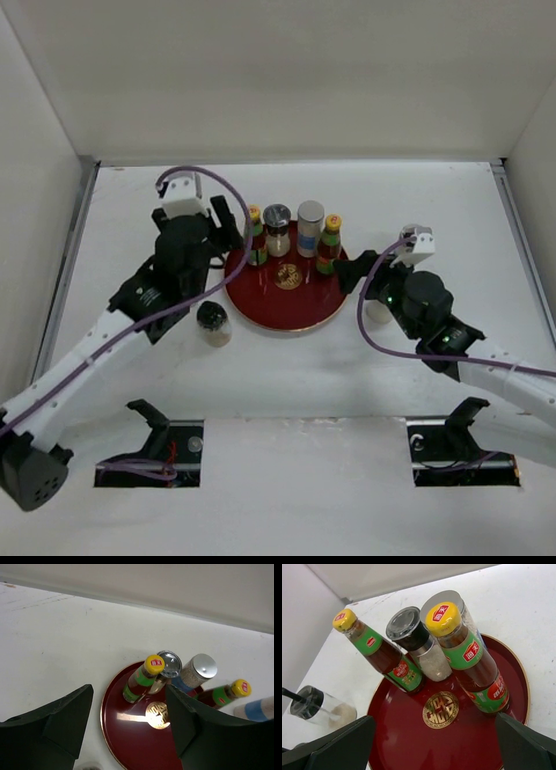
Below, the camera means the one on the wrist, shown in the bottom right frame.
Tell me how wide the gold character emblem at (440, 710) is. Reply in plain English. -> A grasp on the gold character emblem at (440, 710) requires a jaw opening of about 2.8 inches.
I'd like the distance from the camera to the gold character emblem at (440, 710). Reply in plain English. -> The gold character emblem at (440, 710) is at a depth of 15.2 inches.
